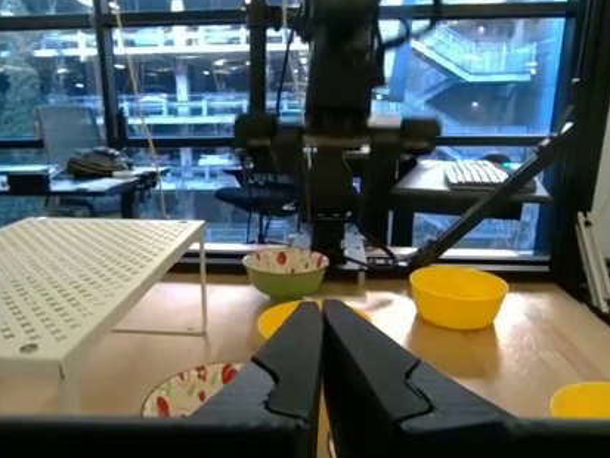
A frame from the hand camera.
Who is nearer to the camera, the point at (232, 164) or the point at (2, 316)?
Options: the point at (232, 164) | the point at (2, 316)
the point at (2, 316)
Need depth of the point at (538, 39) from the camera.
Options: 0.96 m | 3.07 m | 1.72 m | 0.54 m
3.07 m
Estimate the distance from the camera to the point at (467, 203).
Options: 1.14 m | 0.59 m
1.14 m
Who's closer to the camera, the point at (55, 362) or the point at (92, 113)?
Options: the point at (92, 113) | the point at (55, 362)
the point at (55, 362)
